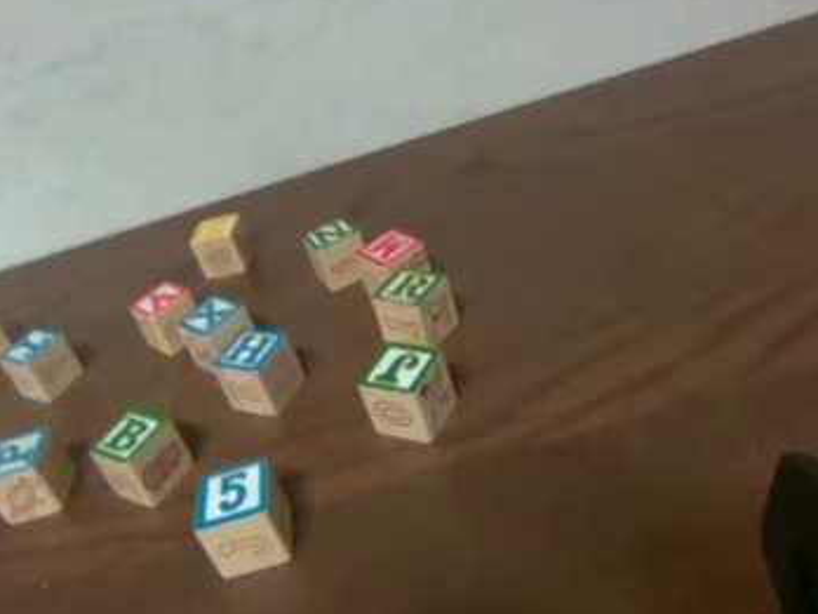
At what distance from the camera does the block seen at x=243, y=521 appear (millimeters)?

~289 millimeters.

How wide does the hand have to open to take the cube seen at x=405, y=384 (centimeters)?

~4.1 centimeters.

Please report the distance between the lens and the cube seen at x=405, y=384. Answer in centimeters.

~32.5 centimeters.

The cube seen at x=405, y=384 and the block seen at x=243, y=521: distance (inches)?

~3.4 inches.

